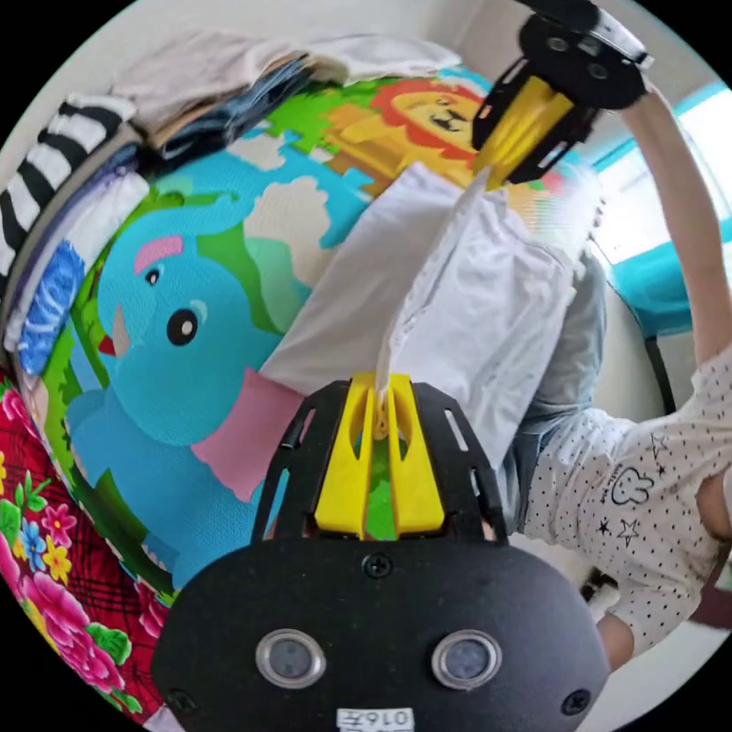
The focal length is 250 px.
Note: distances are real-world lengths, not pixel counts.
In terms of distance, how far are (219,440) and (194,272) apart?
0.775 feet

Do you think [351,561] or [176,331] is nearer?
[351,561]

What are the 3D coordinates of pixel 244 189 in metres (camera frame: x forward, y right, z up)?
(0.320, -0.203, 0.287)

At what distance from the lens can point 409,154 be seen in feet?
1.176

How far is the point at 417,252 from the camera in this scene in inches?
11.76

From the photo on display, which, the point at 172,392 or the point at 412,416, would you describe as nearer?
the point at 412,416

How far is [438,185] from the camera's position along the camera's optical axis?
33.0 centimetres

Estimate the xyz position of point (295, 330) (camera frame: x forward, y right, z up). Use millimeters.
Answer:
(296, -86, 43)

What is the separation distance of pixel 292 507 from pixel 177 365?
12.73 inches

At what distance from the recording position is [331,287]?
0.300 metres

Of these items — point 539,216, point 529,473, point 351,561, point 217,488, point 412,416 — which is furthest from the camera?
point 529,473

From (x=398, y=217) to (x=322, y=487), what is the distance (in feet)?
1.125

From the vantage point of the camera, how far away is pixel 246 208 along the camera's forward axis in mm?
317

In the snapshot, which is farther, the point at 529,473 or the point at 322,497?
the point at 529,473

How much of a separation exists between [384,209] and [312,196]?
0.121 metres

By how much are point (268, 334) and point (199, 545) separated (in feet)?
1.053

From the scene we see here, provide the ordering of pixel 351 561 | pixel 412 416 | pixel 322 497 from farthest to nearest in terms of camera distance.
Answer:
pixel 412 416
pixel 322 497
pixel 351 561

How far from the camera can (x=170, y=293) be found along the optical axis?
0.290 meters

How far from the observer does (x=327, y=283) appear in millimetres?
301

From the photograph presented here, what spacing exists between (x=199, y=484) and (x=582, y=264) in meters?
0.810

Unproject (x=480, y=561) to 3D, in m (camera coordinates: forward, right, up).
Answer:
(0.042, 0.026, -0.045)

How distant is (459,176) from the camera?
1.193 ft

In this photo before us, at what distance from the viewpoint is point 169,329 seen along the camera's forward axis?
0.285 m
